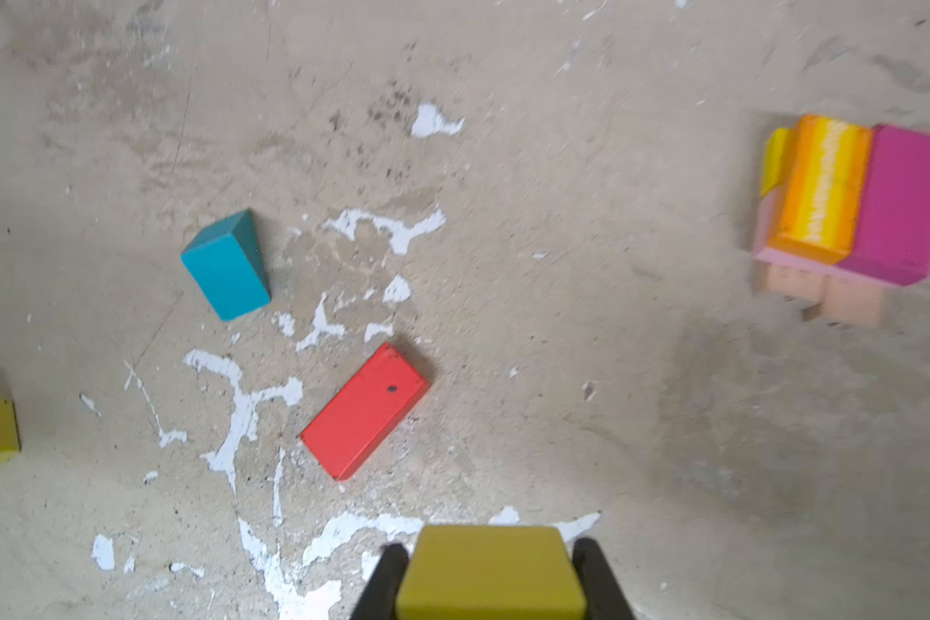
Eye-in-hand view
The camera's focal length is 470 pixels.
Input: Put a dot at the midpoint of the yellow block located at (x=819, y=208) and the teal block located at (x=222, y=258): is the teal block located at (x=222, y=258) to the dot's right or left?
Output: left
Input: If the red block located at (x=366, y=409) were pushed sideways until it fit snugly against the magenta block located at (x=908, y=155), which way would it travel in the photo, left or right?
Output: right
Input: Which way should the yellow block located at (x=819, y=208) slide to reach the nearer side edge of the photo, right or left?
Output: right
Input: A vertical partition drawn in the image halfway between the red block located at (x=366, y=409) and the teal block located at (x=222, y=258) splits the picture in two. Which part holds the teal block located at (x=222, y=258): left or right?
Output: left
